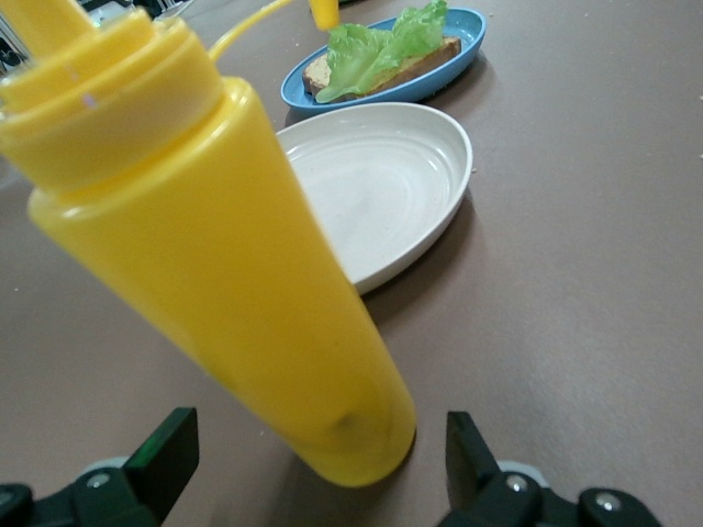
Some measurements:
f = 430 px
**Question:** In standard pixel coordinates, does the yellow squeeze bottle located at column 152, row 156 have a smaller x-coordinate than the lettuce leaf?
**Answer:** yes

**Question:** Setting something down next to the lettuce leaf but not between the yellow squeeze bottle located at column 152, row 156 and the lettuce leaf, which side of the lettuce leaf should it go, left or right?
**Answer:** right

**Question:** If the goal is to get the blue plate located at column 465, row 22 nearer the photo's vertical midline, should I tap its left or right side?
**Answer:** right

